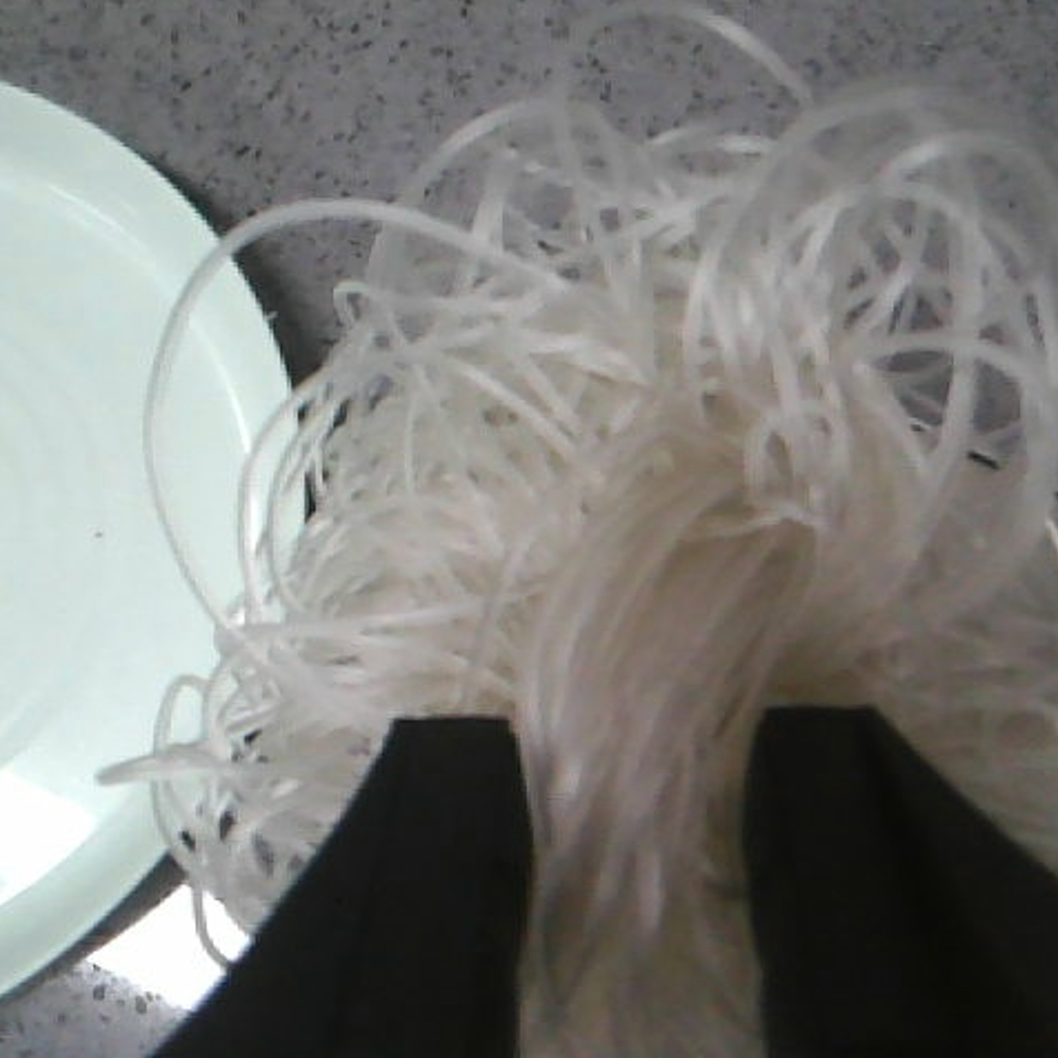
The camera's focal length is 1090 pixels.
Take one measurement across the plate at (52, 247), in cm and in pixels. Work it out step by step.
Physical size ≈ 15.2 cm
Opposite edges: (60, 110), (60, 952)
Size in pixels = 952 − 110 = 842 px
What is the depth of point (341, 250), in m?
0.232
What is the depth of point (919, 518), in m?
0.142
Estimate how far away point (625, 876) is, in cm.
11.5
